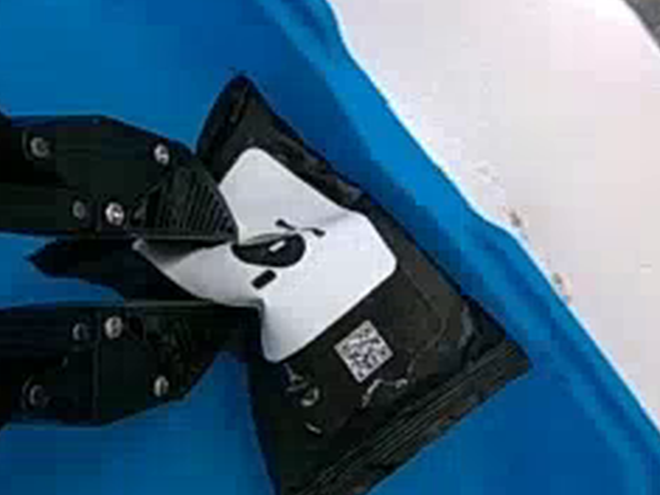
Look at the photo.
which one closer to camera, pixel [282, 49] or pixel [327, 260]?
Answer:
pixel [327, 260]
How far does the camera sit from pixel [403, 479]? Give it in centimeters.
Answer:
24.7 cm
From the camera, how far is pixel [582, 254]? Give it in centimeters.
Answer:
28.4 cm
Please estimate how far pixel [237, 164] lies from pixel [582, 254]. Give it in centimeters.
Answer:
18.2 cm
